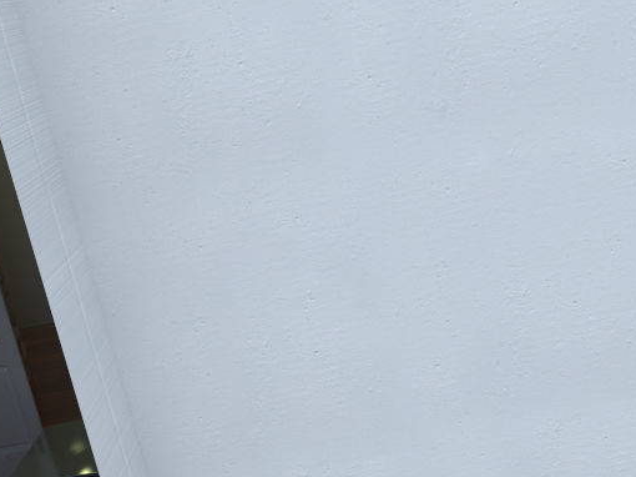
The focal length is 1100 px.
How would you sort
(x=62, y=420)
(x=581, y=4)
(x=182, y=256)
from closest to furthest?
(x=581, y=4), (x=182, y=256), (x=62, y=420)

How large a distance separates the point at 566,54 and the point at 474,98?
14 centimetres

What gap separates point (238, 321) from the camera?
1664 mm

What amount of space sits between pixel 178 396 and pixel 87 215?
1.02ft

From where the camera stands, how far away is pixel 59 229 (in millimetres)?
1550

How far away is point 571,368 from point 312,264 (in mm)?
422

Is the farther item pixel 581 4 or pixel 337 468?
pixel 337 468

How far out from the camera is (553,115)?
61.6 inches

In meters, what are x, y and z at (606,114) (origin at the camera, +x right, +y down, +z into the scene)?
(0.41, -0.18, 1.56)

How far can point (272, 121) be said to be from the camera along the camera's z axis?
1.59 m

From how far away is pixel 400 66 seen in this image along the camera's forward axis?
1.56 metres

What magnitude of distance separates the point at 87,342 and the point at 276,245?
1.00ft

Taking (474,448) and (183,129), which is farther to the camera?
(474,448)

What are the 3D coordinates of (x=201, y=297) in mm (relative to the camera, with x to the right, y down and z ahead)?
(-175, 89, 1657)

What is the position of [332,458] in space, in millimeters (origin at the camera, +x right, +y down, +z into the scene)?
(22, 342, 1714)

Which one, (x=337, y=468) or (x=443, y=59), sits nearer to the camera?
(x=443, y=59)

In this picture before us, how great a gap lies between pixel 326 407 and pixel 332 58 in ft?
1.74

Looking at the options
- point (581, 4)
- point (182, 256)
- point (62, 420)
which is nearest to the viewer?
point (581, 4)

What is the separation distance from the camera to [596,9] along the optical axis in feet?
5.01

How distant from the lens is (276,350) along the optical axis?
1.67m

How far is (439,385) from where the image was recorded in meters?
1.68

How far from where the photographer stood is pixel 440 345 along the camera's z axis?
1.66 meters

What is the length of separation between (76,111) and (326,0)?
39 centimetres
